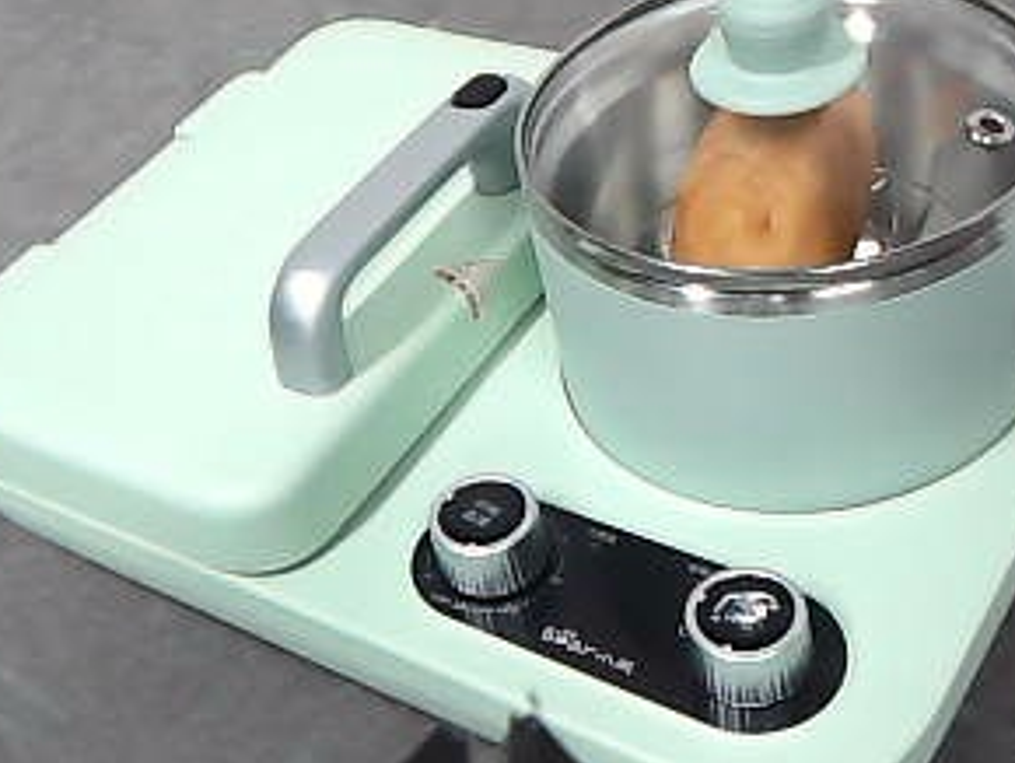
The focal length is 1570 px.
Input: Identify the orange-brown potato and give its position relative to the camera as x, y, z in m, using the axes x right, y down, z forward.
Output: (0.084, -0.059, 0.449)
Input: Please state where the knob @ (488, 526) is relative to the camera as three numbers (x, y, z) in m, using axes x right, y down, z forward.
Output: (0.003, 0.037, 0.458)
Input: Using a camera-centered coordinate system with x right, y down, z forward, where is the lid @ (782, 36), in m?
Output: (0.082, -0.099, 0.427)
